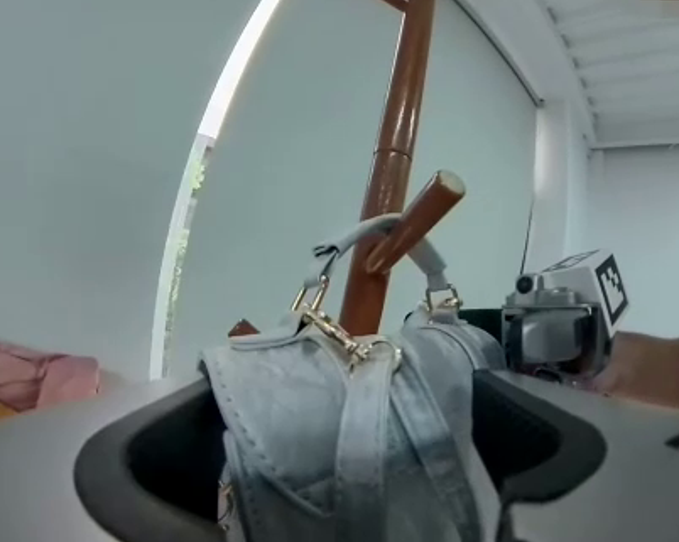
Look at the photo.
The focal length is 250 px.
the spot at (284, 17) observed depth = 0.485 m
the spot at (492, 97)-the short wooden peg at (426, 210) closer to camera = the short wooden peg at (426, 210)
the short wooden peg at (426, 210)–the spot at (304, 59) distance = 0.676 m
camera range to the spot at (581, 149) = 1.374 m
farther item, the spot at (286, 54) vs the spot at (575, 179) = the spot at (575, 179)
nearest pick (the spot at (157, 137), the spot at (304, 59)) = the spot at (157, 137)
